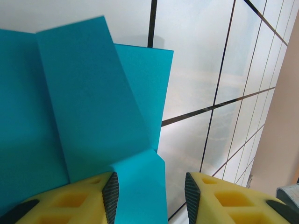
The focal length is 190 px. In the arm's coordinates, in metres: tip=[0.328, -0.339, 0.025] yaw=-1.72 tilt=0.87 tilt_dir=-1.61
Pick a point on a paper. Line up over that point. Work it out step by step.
Paper: pixel (93, 103)
Where the gripper would land: (133, 169)
Gap right in the picture ≈ -0.019 m
Gap up in the picture ≈ 0.043 m
Picture right, in the arm's axes = (cos(yaw), sin(yaw)) = (cos(-1.72), sin(-1.72)) = (-0.149, -0.989)
Picture up, in the arm's axes = (-sin(yaw), cos(yaw)) = (0.989, -0.149)
Move = gap right × picture right + gap up × picture up = -0.019 × (-0.149, -0.989) + 0.043 × (0.989, -0.149) = (0.045, 0.012) m
Target = tip + move = (0.328, -0.339) + (0.045, 0.012) = (0.373, -0.327) m
Distance to move = √(0.045² + 0.012²) = 0.047 m
Lined up to begin with (within 0.02 m)? 0.047 ≥ 0.02, so no
